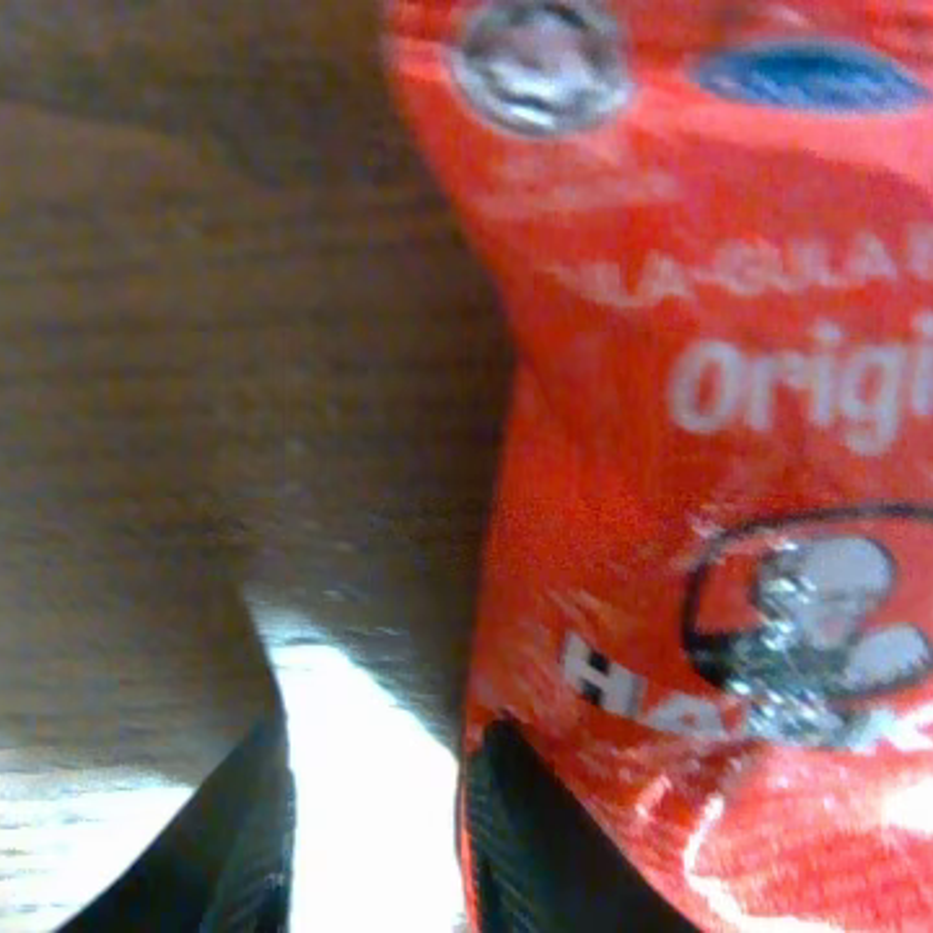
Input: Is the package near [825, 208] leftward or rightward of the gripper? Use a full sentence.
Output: To grasp the package near [825, 208], the jaws have to slide right.
